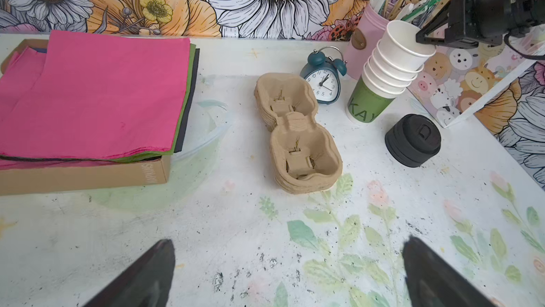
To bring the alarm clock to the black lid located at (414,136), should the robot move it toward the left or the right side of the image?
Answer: right
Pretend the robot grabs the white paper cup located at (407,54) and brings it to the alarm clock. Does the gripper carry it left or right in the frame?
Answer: left
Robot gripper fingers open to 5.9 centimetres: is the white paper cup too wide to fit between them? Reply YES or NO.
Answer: YES
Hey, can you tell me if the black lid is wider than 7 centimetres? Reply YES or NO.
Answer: YES
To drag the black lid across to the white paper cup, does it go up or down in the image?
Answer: up
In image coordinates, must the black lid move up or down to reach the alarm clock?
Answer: up
